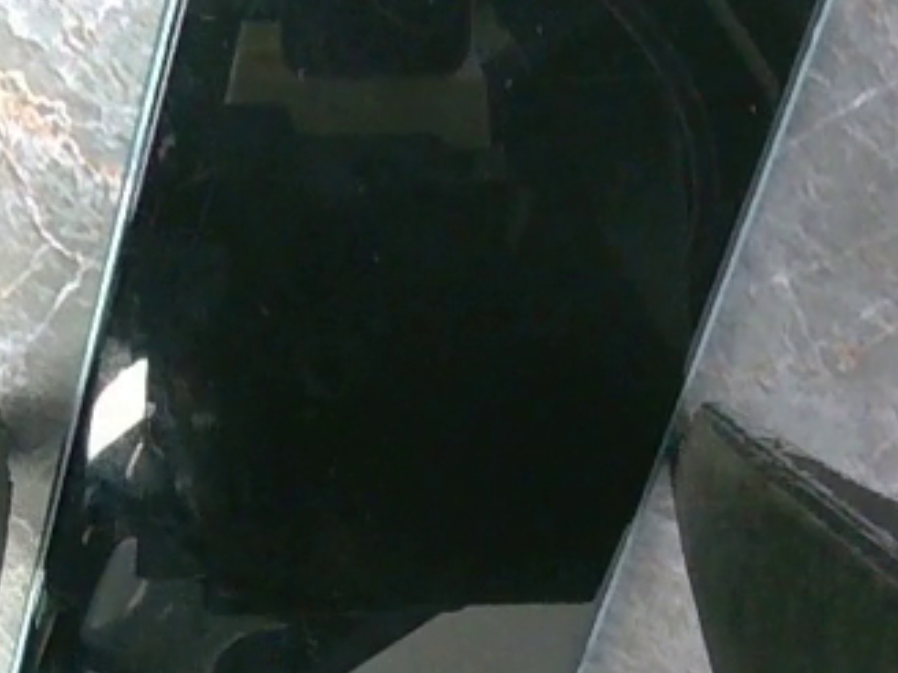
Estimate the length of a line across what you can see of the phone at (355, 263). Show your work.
Actual span ≈ 7.1 cm
Opposite edges: (128, 191), (686, 370)
Span in the image = √((686 - 128)² + (370 - 191)²) = 586 px
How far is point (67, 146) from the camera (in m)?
0.143
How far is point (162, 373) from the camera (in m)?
0.146
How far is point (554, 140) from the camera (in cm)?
13.8
